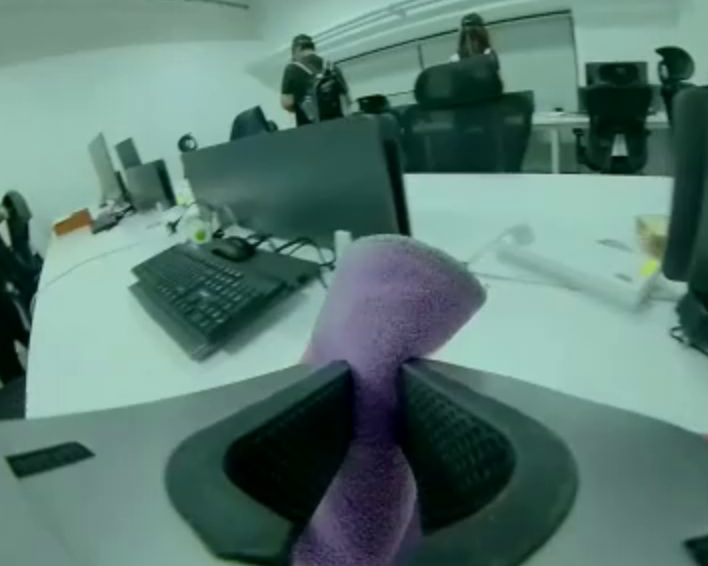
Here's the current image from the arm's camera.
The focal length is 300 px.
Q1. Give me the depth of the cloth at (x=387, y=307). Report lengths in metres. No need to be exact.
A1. Depth: 0.11 metres.

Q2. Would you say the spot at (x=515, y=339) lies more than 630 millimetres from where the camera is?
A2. nope

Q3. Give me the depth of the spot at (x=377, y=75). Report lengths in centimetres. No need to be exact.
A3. About 334 centimetres from the camera.

